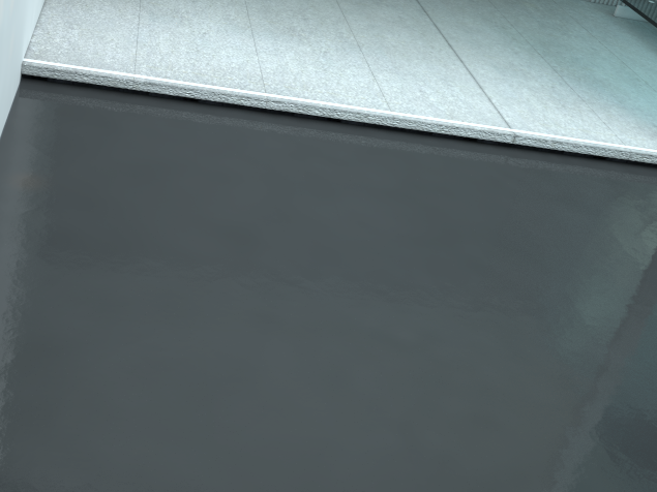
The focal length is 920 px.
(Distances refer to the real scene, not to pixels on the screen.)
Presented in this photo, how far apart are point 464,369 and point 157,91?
1.41 meters

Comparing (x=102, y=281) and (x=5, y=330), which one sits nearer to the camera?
(x=5, y=330)

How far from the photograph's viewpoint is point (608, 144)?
11.0 ft

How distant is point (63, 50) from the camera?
9.78 feet

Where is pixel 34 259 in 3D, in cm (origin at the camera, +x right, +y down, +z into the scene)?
(-68, 3, 209)

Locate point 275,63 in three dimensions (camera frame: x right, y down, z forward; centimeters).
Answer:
(-19, -67, 331)

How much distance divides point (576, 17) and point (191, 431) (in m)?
3.76

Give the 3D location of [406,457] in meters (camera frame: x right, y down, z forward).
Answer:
(0.15, 0.41, 1.86)

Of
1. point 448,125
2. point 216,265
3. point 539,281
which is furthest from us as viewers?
point 448,125

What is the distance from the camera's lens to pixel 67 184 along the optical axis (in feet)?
7.86

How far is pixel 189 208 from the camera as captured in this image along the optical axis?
2.44 m

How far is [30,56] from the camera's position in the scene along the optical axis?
2.88 metres

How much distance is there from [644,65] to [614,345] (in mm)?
2356

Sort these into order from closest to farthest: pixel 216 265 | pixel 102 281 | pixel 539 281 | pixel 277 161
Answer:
pixel 102 281, pixel 216 265, pixel 539 281, pixel 277 161

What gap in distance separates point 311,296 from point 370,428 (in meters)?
0.43

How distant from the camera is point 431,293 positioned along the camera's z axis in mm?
2374

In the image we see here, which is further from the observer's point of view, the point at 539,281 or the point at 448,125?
the point at 448,125

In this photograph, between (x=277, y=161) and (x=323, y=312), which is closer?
(x=323, y=312)

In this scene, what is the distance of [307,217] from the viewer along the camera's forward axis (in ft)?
8.35

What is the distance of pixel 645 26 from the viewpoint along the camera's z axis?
16.3 feet

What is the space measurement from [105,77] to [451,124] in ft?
3.91

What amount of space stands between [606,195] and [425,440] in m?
1.52

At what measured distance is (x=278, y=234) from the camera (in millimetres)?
2437
